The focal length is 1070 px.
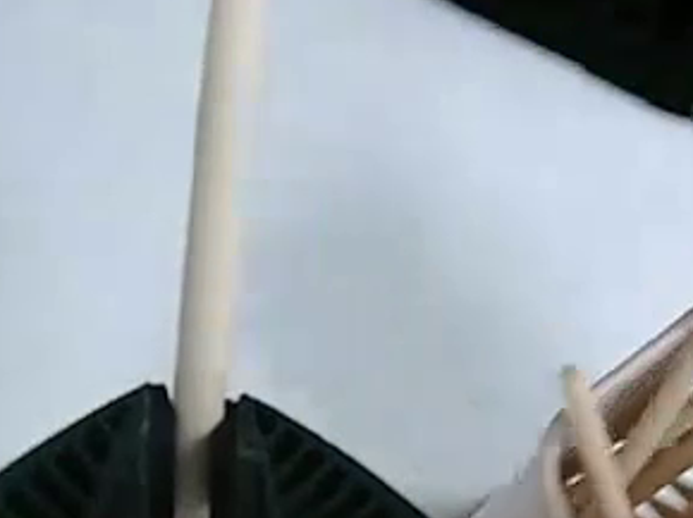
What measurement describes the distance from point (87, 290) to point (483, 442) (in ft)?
0.482

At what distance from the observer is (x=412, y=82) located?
0.435m

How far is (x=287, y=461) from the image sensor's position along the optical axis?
4.75 inches

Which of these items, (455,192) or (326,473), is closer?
(326,473)

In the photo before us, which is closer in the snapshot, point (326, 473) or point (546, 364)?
point (326, 473)

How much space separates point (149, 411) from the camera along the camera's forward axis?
12.8 cm

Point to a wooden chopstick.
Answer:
[232,82]

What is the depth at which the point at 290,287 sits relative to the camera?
38.5cm

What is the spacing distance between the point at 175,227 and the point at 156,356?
51mm

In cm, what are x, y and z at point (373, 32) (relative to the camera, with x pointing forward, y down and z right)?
(44.4, -9.2, 1.1)

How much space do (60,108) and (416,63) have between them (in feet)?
0.468

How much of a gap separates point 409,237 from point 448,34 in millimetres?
98

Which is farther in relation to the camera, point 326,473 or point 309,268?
point 309,268

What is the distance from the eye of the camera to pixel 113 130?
1.322ft

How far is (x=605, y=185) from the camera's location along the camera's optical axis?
0.426 metres

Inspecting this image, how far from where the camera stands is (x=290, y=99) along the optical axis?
42.2cm

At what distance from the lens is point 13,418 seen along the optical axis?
0.347 metres

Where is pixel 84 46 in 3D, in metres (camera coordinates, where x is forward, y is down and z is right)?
(0.418, -0.083, -0.102)
